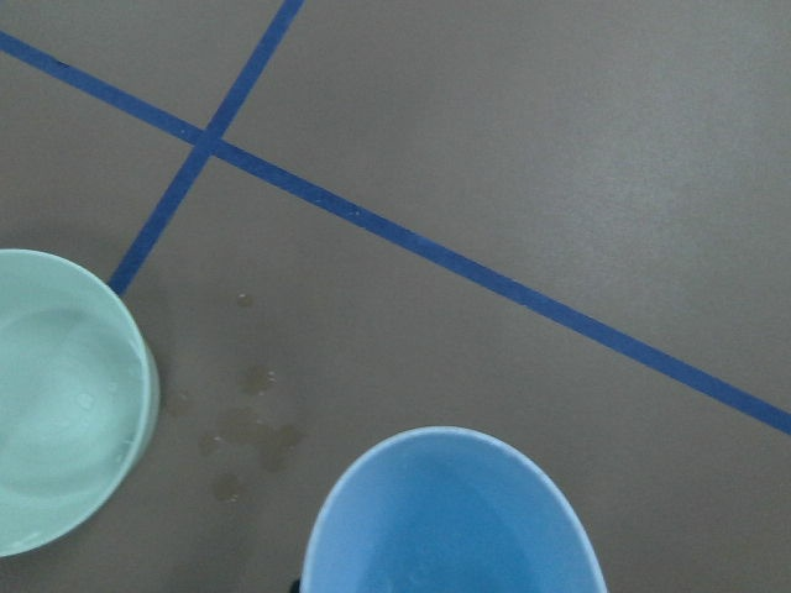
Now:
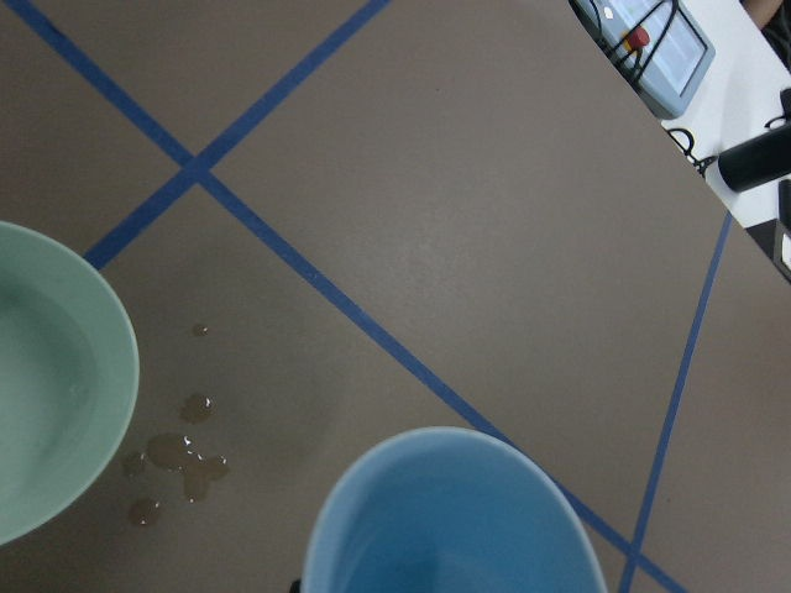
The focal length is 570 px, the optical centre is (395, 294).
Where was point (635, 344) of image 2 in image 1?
out of view
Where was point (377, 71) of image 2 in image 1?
out of view
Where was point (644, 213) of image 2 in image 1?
out of view
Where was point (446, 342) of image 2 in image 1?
[659, 300]
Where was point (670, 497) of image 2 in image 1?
out of view
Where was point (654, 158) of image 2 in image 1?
out of view
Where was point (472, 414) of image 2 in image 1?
[693, 384]
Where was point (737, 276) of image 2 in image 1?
out of view
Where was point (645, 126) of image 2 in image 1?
out of view
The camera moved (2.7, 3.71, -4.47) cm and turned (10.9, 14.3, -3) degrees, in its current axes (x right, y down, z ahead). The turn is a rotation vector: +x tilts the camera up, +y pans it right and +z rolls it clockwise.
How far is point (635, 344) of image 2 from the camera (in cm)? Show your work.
Match in image 1: out of view, so can't triangulate
Estimated depth ≈ 45.3 cm
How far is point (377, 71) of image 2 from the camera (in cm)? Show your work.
Match in image 1: out of view, so can't triangulate
Estimated depth ≈ 40.2 cm
